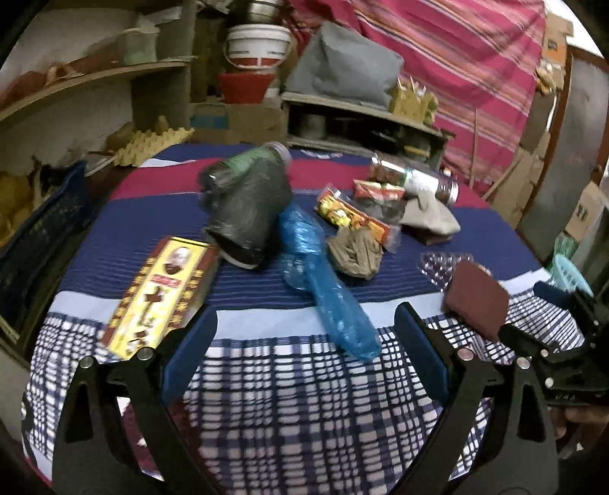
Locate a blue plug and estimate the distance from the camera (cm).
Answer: This photo doesn't show any blue plug.
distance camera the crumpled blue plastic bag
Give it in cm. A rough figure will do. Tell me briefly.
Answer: The crumpled blue plastic bag appears at a camera distance of 15 centimeters.
